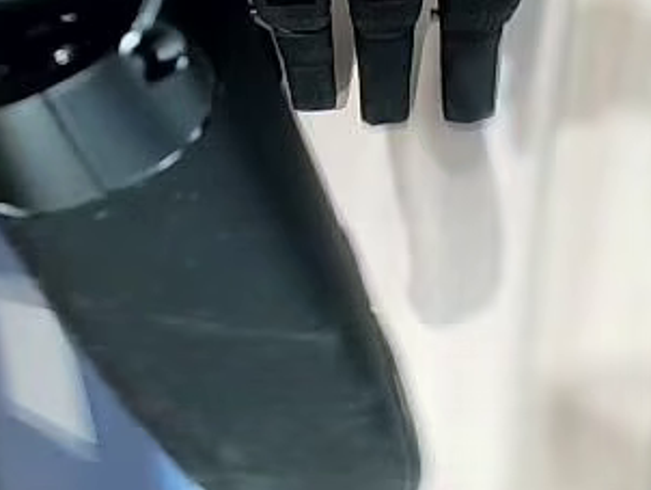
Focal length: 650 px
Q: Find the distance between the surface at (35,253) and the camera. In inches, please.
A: 2.9 inches
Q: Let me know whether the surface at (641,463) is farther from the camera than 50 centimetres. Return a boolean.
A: false
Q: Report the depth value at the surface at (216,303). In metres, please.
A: 0.086 metres
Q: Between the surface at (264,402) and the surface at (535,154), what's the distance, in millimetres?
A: 132 millimetres
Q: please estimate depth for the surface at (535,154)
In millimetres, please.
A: 197 millimetres
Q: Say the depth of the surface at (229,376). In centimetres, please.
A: 9.5 centimetres
